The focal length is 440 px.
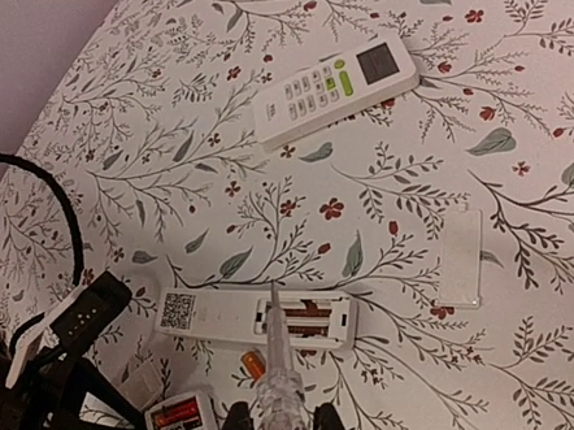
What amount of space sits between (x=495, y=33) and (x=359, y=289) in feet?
0.735

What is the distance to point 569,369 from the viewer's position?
0.198m

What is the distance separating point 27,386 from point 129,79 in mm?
415

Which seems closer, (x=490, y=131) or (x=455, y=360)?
(x=455, y=360)

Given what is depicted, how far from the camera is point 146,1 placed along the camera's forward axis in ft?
2.012

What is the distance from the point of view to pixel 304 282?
0.298m

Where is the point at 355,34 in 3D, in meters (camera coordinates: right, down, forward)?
(0.062, -0.161, 0.371)

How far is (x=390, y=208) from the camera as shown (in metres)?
0.290

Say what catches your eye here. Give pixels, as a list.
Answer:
- thin clear stick (274, 398)

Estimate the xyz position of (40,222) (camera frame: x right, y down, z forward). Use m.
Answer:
(-0.305, 0.012, 0.493)

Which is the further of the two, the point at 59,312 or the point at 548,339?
the point at 59,312

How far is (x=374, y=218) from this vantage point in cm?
29.2

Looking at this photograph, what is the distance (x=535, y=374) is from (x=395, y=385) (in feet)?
0.267

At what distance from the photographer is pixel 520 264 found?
0.235 m

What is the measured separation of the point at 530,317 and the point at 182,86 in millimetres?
398

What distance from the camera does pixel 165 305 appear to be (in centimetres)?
31.8

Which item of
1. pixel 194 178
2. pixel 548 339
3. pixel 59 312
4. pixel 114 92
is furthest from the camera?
pixel 114 92

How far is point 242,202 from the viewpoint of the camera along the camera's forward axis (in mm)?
352
